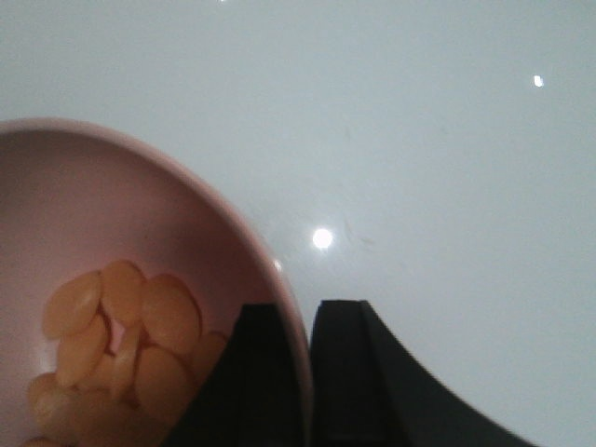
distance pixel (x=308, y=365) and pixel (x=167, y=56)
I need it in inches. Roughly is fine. About 18 inches.
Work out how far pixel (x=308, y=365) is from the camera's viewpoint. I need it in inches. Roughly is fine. About 4 inches.
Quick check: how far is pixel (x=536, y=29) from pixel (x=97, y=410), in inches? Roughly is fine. About 21 inches.
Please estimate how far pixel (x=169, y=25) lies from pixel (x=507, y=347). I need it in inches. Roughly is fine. About 18 inches.
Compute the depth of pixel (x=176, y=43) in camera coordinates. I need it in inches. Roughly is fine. About 20 inches.
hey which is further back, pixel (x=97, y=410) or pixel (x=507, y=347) Pixel (x=507, y=347).
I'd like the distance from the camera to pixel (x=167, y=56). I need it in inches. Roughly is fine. About 19 inches.
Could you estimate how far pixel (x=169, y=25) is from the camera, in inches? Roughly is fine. About 20 inches.
